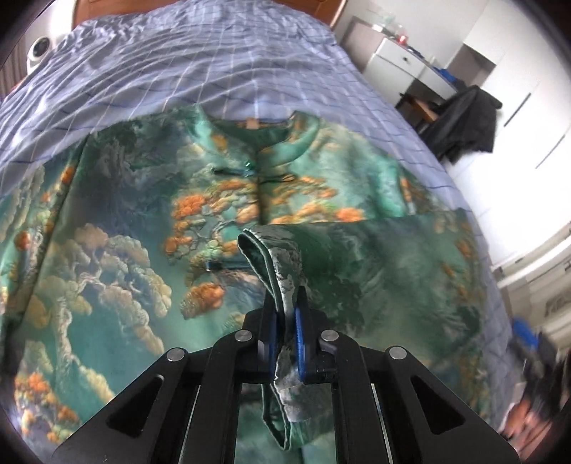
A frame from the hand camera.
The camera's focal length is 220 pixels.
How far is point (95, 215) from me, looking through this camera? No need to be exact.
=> 5 in
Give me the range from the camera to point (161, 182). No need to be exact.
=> 7 in
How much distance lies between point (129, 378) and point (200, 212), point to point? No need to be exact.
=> 5 in
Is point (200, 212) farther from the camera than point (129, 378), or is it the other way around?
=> point (200, 212)
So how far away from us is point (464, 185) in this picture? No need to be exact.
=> 58 in
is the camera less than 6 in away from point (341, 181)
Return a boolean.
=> false
